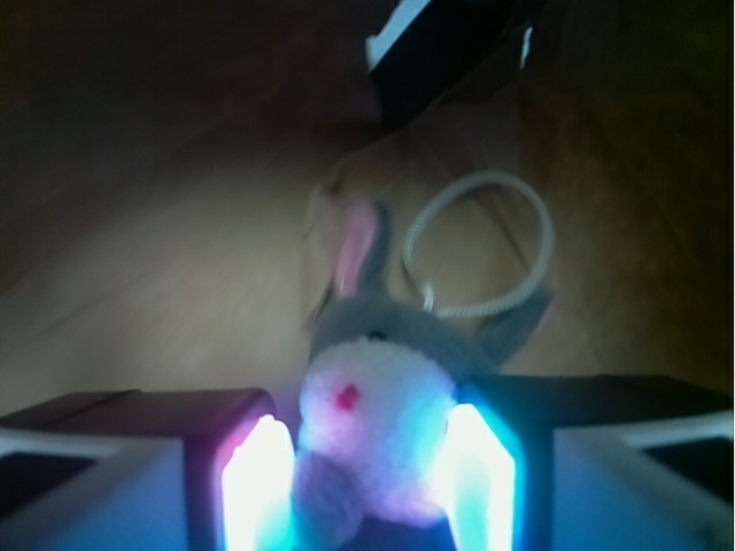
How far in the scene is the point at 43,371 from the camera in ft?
0.232

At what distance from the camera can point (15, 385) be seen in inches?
2.73
